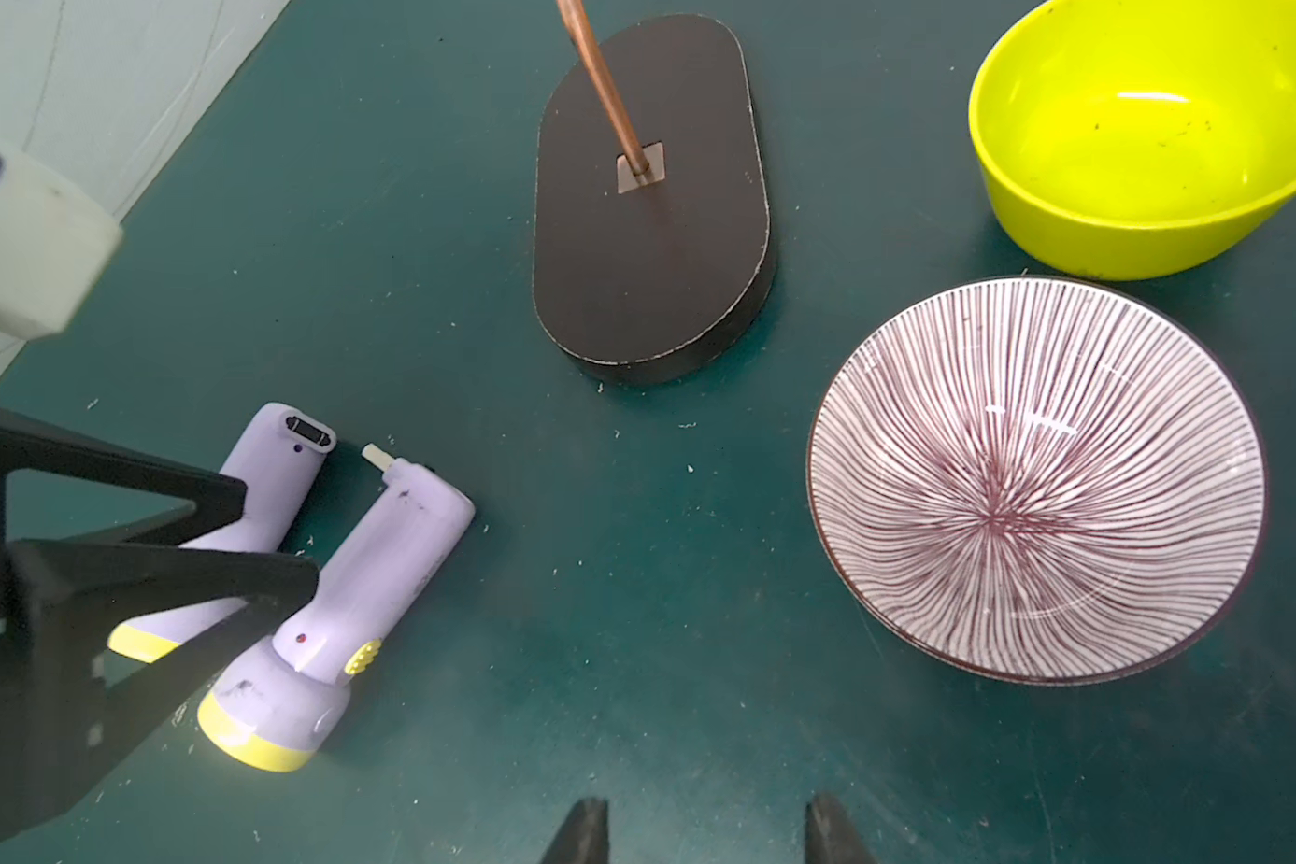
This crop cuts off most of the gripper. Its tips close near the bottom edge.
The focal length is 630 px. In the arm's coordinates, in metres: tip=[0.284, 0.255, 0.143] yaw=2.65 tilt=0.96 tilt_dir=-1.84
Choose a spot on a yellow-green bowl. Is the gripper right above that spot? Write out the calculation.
Yellow-green bowl: pixel (1173, 94)
Where the gripper would land: (817, 826)
Error right in the picture ≈ 0.168 m
Error up in the picture ≈ 0.252 m
Picture right, in the arm's axes = (cos(yaw), sin(yaw)) = (cos(2.65), sin(2.65)) = (-0.882, 0.472)
Picture up, in the arm's axes = (-sin(yaw), cos(yaw)) = (-0.472, -0.882)
Move = error right * picture right + error up * picture up = 0.168 * (-0.882, 0.472) + 0.252 * (-0.472, -0.882) = (-0.267, -0.143) m
New position = tip + move = (0.284, 0.255) + (-0.267, -0.143) = (0.017, 0.112) m
Length of the move = sqrt((-0.267)^2 + (-0.143)^2) = 0.303 m
Lined up (within 0.02 m)? 0.303 >= 0.02, so no
